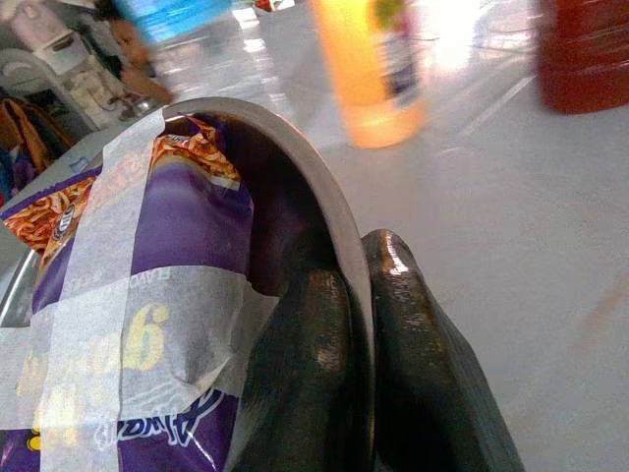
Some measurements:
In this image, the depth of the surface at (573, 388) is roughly 0.115 meters.
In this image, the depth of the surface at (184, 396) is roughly 0.083 meters.
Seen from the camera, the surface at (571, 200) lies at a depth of 0.167 meters.
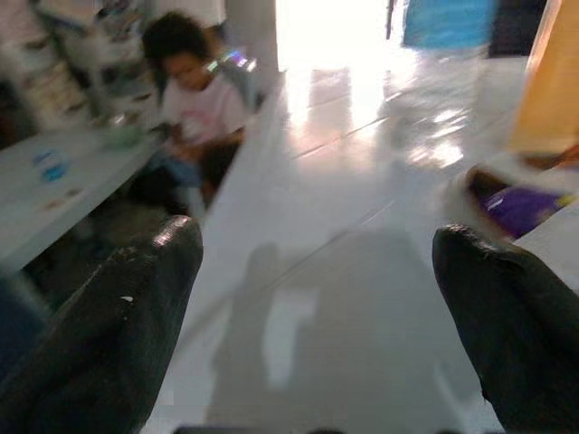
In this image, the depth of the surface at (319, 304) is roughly 0.183 meters.
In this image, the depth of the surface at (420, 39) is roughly 0.260 meters.
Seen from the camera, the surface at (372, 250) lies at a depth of 0.218 meters.
